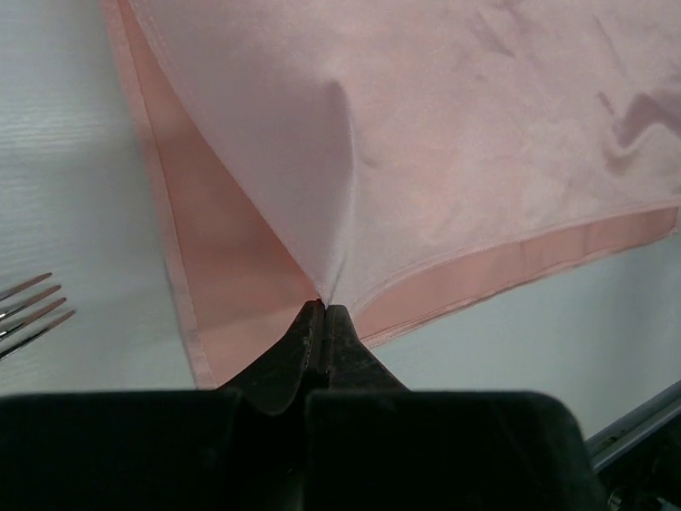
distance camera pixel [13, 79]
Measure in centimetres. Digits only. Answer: 16.7
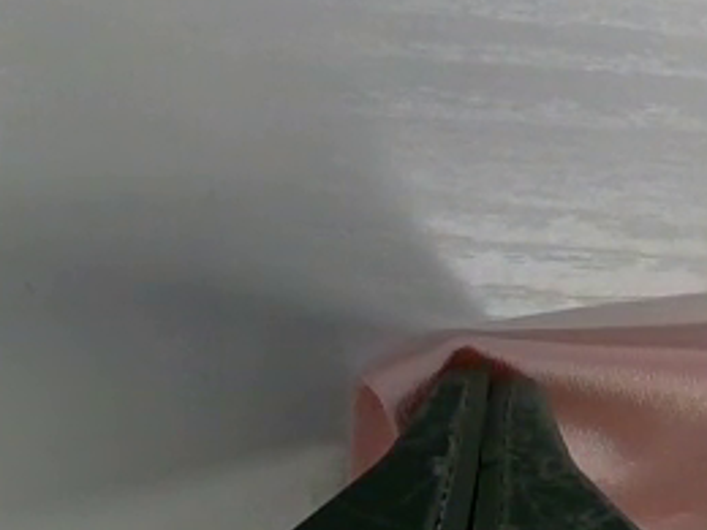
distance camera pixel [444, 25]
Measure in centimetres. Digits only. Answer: 12.9
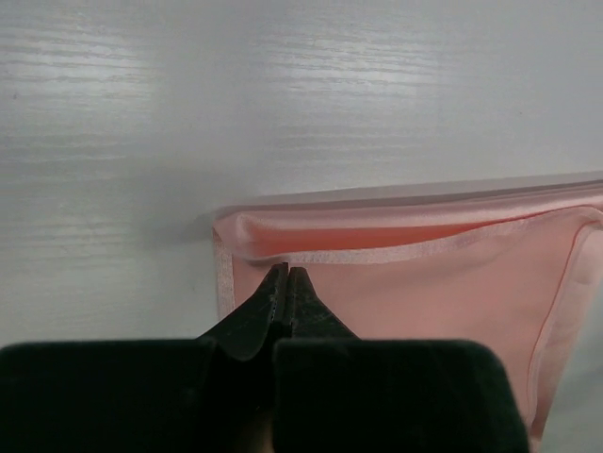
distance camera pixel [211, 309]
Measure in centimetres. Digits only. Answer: 18.2
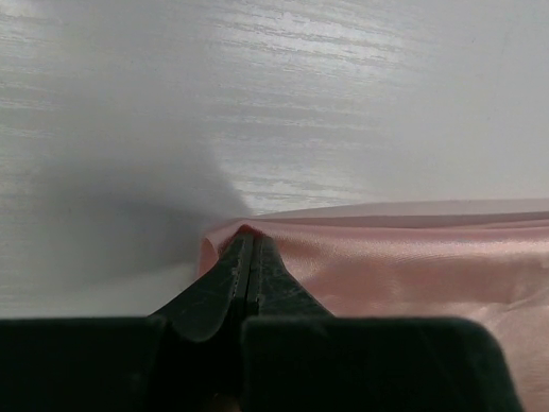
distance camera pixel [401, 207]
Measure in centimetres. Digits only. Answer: 17.0
